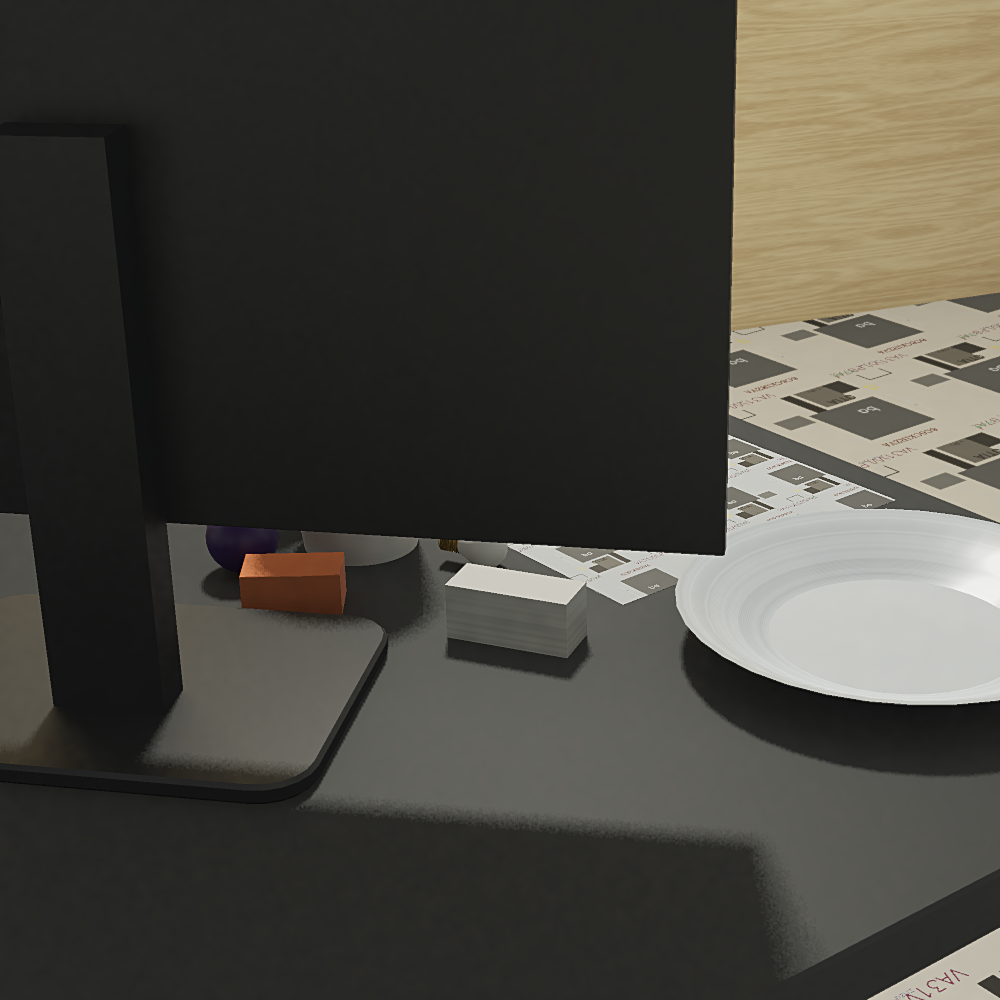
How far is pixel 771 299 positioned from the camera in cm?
382.1

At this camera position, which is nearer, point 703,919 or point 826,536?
point 703,919

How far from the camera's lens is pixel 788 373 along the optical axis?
3587 mm

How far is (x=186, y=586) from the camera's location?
3.520 feet

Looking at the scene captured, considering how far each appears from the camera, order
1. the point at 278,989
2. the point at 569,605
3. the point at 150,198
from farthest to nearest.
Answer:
the point at 569,605 > the point at 150,198 > the point at 278,989

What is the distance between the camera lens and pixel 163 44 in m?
0.823

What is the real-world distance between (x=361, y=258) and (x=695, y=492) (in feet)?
0.570

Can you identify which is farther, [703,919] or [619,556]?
[619,556]

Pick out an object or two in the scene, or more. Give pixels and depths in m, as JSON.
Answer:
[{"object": "block", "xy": [516, 610], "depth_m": 0.986}]

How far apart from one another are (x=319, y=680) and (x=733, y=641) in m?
0.201

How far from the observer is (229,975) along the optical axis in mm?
755

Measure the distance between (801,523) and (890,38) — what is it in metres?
2.830

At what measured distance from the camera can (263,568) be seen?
3.398 ft

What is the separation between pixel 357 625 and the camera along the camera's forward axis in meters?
1.002

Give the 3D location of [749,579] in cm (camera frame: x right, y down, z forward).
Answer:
(13.0, 4.1, 103.4)

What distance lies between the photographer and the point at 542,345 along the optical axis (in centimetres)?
84.1

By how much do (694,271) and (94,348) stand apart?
0.848 feet

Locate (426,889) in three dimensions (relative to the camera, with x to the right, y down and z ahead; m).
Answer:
(-0.030, 0.157, 0.804)
